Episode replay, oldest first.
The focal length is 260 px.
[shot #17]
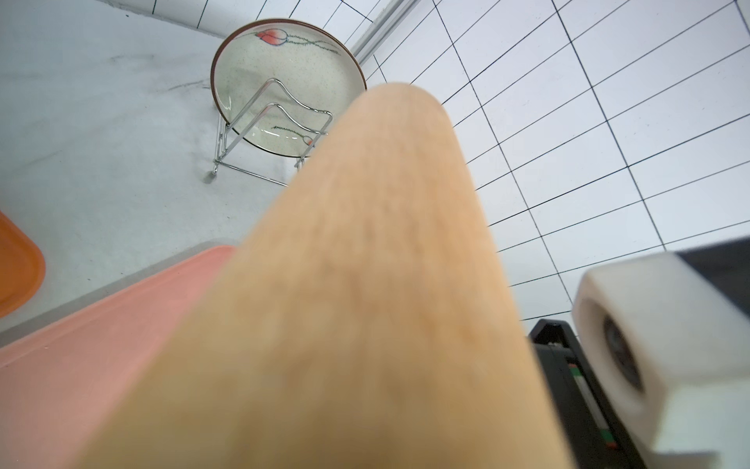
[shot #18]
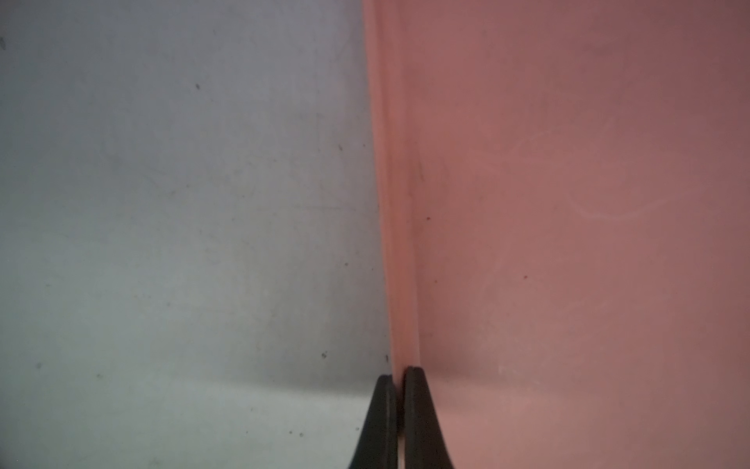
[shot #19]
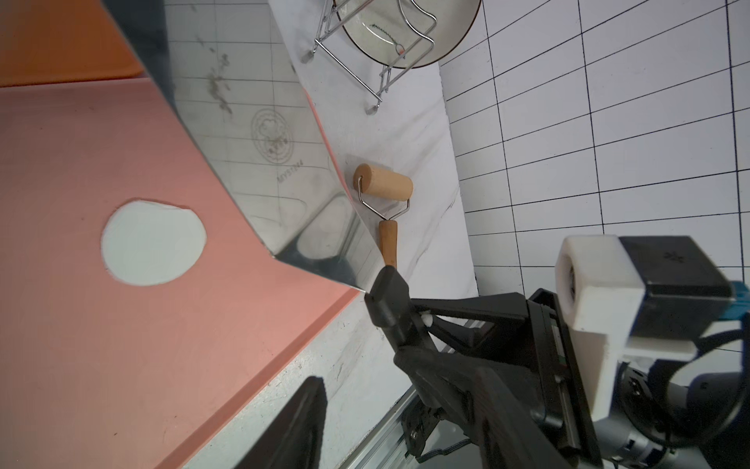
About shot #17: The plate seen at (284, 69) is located 33 centimetres from the end effector's fingertips.
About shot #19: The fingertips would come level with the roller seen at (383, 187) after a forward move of 31 centimetres.
